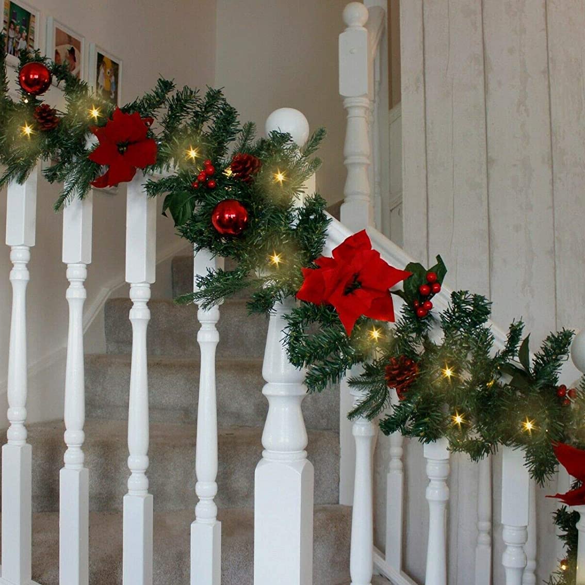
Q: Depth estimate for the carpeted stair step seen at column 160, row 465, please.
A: 2.81 metres
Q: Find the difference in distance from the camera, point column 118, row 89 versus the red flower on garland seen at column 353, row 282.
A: 2.15 metres
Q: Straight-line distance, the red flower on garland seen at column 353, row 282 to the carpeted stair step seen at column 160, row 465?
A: 1.09 metres
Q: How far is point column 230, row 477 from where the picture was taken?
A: 2.81 metres
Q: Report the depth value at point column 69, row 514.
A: 2.27 metres
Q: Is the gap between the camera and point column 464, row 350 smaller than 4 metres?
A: yes
